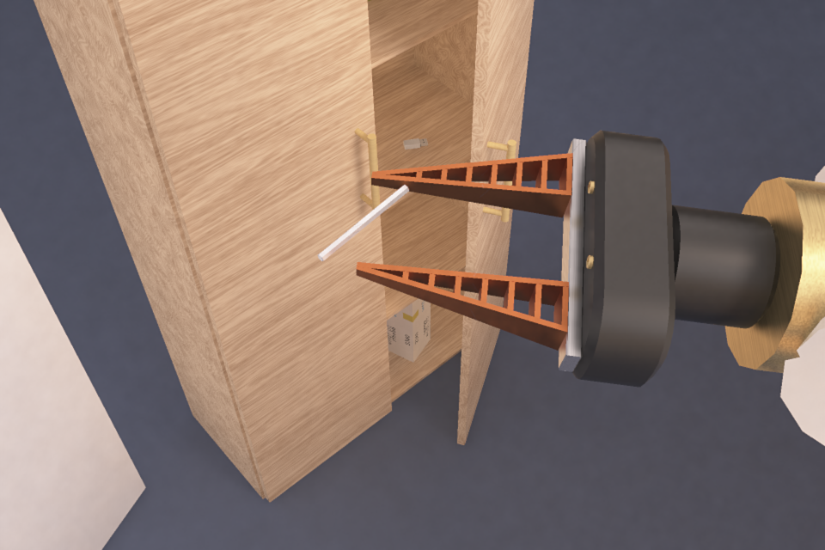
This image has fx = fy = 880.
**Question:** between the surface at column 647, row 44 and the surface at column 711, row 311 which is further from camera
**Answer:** The surface at column 647, row 44 lies farther out.

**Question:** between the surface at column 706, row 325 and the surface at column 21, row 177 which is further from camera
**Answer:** The surface at column 21, row 177 lies farther out.

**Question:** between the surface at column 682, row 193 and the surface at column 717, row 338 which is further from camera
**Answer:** The surface at column 682, row 193 lies farther out.

